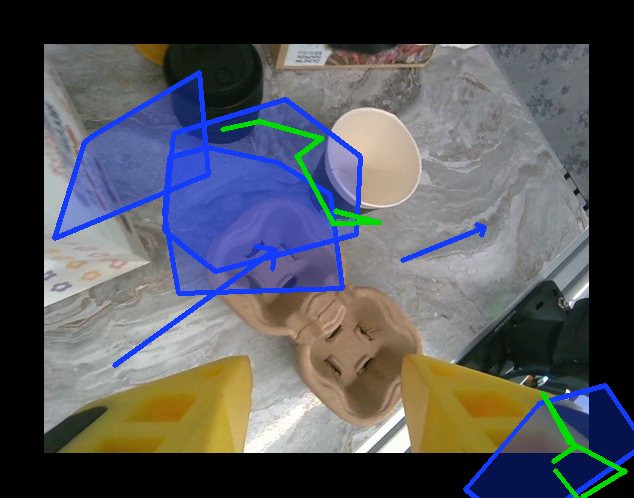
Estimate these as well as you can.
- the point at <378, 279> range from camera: 15 inches
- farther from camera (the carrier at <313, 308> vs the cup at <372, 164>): the cup
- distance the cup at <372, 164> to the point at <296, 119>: 4 inches
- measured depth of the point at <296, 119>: 15 inches
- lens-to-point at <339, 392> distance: 11 inches
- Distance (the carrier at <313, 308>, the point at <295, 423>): 5 inches
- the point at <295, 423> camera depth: 13 inches
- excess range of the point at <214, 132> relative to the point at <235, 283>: 2 inches
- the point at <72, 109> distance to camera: 11 inches
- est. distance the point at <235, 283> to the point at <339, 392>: 5 inches
